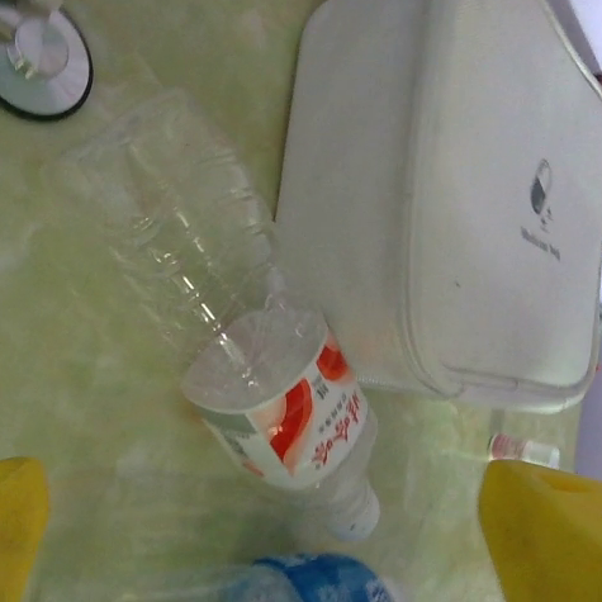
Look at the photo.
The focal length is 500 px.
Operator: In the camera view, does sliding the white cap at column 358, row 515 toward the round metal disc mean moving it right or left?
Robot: Left.
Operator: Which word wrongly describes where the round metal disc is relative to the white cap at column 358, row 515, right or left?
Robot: Right.
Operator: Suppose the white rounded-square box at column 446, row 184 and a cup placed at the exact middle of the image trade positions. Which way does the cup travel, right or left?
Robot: Right.
